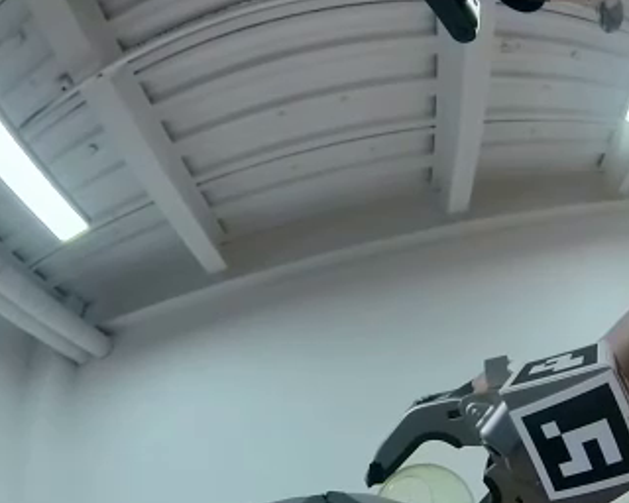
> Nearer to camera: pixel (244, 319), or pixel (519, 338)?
Pixel (519, 338).
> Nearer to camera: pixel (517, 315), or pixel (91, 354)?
Pixel (517, 315).
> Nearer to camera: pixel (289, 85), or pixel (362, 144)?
Pixel (289, 85).
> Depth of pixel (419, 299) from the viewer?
159 cm.
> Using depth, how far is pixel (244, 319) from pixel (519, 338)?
161 cm.
